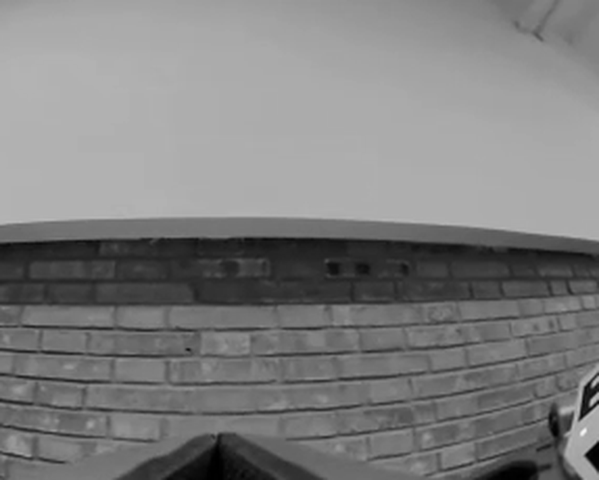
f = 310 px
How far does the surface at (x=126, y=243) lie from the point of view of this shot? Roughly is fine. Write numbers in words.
Sixty-six centimetres
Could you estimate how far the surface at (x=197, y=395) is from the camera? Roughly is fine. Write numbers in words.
Fifty-five centimetres
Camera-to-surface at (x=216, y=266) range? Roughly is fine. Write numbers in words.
Sixty-nine centimetres
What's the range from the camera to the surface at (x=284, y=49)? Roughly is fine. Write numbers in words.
Eighty-seven centimetres
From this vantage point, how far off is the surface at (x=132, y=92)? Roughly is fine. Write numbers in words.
Sixty-eight centimetres
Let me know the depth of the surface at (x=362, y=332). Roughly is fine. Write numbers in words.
Seventy-one centimetres
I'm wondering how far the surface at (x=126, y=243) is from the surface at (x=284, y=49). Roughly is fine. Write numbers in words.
Seventy centimetres
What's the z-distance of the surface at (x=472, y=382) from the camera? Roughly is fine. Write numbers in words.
Seventy-two centimetres
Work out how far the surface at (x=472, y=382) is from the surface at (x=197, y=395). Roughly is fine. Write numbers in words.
Sixty-six centimetres
